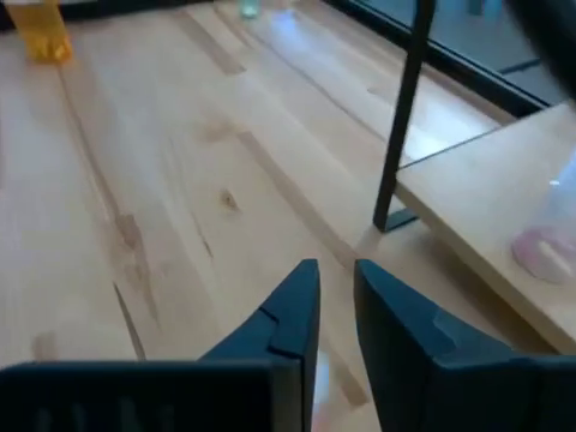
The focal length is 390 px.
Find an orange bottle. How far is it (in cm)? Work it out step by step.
Location: (47, 31)
Endpoints: (21, 36), (62, 23)
Span in the image = √((62 - 21)² + (36 - 23)²) = 43 px
Actual span ≈ 4.0 cm
Depth = focal length · actual span / span in the image = 390 · 4.0 / 43 = 36.3 cm
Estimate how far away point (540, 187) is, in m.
0.227
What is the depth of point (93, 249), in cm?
23.7
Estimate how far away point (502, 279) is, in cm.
18.3
